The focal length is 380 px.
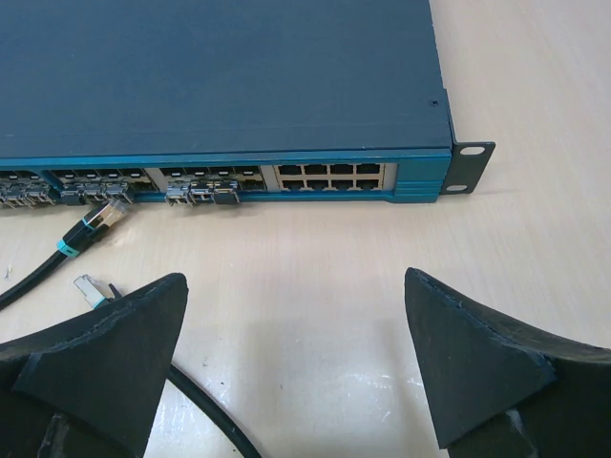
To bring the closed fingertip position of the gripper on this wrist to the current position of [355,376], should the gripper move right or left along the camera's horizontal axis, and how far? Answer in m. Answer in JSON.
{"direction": "right", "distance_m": 0.027}

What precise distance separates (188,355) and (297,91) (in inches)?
5.88

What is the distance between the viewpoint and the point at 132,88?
22.0 centimetres

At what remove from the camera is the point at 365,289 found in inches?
7.61

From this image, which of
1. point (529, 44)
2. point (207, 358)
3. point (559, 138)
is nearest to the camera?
point (207, 358)

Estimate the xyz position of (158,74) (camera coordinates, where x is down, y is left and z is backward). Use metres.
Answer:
(-0.094, 0.089, -0.224)

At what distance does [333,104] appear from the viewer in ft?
0.65

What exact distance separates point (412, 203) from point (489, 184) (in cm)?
4.6

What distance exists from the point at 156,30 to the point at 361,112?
0.15m

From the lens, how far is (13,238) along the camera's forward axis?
0.23 m

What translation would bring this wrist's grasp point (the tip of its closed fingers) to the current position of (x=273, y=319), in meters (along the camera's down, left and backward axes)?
(0.025, 0.012, -0.041)

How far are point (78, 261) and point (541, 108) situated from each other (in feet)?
0.99

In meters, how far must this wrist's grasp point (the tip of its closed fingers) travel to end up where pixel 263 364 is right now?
0.06

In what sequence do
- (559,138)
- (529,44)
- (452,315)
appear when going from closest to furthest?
(452,315)
(559,138)
(529,44)

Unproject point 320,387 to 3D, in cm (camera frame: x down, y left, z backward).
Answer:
(7.2, -0.6, -17.3)

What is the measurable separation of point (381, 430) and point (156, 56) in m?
0.24

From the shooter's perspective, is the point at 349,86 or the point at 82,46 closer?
the point at 349,86

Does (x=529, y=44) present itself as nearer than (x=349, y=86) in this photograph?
No

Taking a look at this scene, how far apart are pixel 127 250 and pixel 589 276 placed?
9.75 inches

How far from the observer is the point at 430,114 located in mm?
190

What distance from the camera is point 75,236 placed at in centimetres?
21.2

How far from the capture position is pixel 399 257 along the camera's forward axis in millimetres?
201

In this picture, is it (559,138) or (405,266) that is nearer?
(405,266)

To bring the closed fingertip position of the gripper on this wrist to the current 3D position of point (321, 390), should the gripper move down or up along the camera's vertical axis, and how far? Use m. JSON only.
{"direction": "down", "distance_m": 0.054}

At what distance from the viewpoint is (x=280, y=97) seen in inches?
8.07

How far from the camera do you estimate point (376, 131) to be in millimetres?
188

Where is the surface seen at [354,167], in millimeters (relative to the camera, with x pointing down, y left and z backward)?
(-33, -24, -194)
